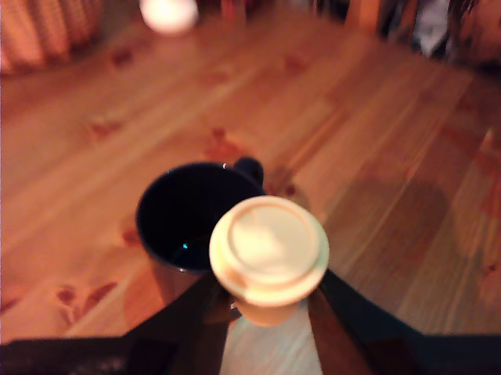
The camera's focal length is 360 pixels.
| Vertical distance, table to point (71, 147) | 0.00m |
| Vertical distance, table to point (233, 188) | 0.08m |
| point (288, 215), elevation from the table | 0.18m |
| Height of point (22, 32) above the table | 0.05m |
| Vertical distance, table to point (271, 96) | 0.00m |
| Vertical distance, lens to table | 0.28m |
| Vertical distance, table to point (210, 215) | 0.04m |
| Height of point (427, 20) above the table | 0.03m |
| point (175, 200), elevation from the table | 0.07m |
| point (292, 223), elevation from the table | 0.18m |
